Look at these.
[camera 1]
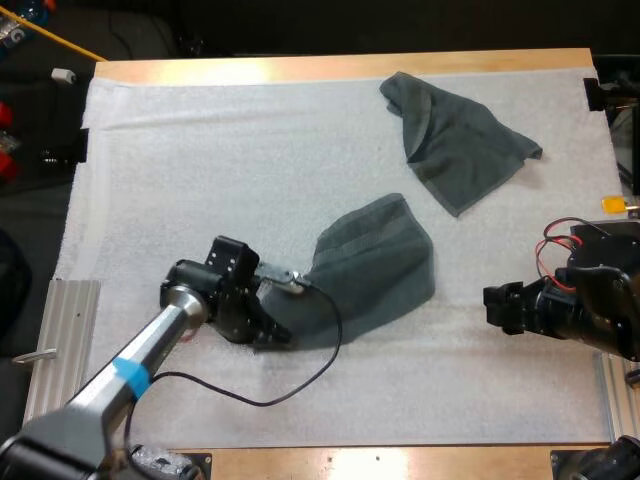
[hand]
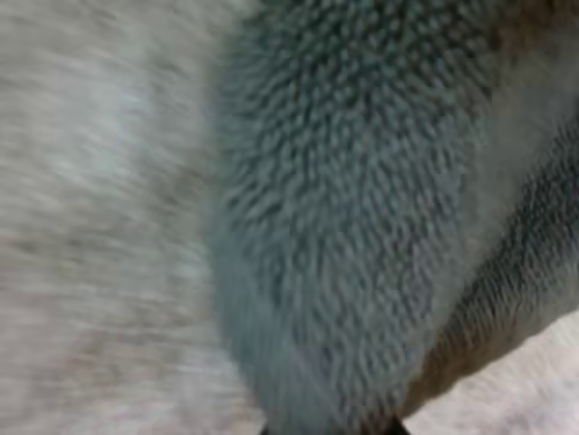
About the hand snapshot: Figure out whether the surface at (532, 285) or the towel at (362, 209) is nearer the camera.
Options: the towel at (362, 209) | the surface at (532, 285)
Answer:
the towel at (362, 209)
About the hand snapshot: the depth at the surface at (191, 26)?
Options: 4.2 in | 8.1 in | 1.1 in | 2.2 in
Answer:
4.2 in
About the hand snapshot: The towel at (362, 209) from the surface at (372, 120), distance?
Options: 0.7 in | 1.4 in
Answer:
0.7 in
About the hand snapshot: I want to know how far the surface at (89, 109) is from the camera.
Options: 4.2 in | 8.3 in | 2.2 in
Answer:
4.2 in
